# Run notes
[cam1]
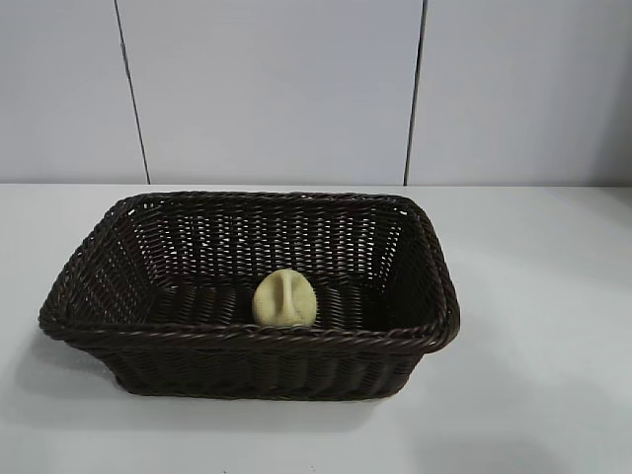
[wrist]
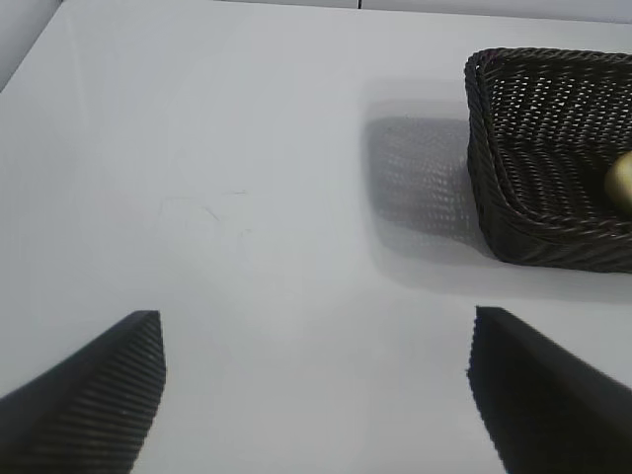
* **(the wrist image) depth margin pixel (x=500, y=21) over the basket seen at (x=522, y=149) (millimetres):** 164
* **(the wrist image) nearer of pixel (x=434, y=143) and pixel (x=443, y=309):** pixel (x=443, y=309)
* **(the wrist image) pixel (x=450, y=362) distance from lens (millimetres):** 372
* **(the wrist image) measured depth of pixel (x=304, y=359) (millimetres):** 366
